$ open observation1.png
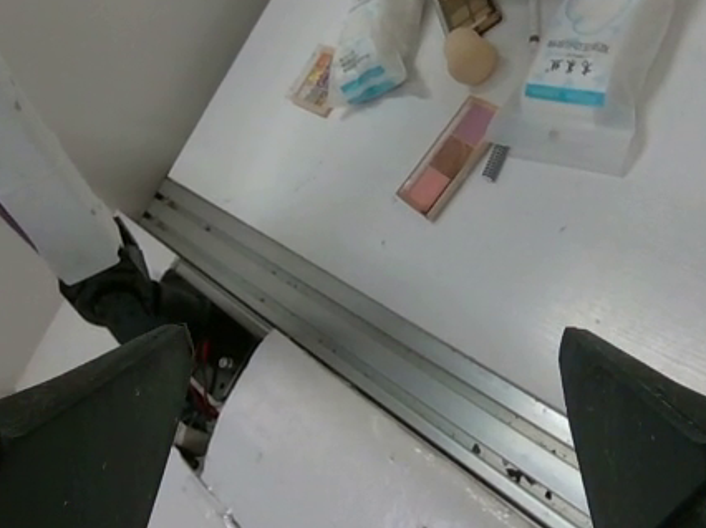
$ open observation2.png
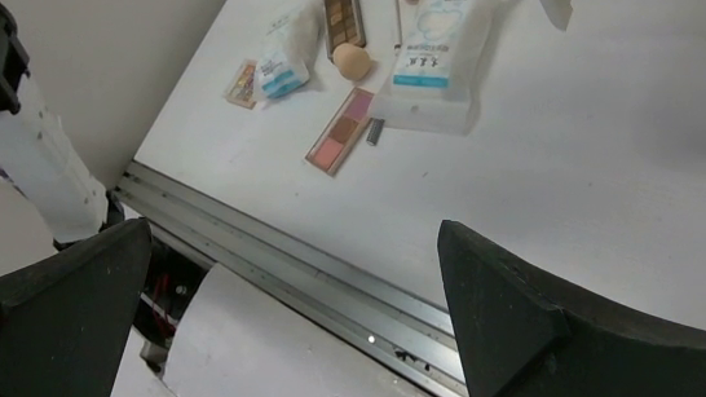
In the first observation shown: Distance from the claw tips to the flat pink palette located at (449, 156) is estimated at 40.2 cm.
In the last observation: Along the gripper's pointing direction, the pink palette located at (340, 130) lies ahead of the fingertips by 33.0 cm.
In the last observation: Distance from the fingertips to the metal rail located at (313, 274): 39.3 cm.
